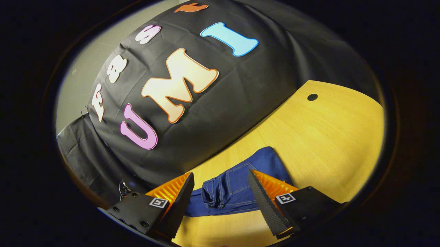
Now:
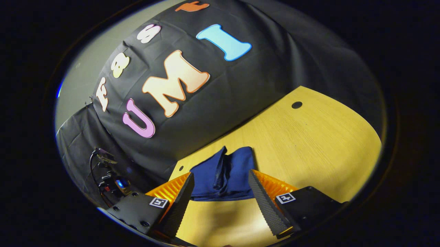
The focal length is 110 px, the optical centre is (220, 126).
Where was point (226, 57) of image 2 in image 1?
[234, 53]
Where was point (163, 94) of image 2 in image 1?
[166, 97]
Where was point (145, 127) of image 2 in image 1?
[146, 136]
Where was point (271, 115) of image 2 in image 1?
[288, 111]
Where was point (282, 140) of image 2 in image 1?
[310, 133]
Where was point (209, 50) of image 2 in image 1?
[215, 47]
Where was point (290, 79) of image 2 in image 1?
[298, 75]
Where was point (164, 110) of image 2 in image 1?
[168, 116]
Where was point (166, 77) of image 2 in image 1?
[169, 77]
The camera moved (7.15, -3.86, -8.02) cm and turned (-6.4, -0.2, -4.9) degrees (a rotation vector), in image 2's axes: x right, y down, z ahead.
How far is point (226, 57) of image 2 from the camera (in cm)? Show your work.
Match in image 1: (234, 53)
Lens distortion: too large to triangulate
Depth by eye ≈ 43.4 cm
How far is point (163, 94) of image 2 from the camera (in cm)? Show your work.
Match in image 1: (166, 97)
Lens distortion: too large to triangulate
Depth by eye ≈ 55.6 cm
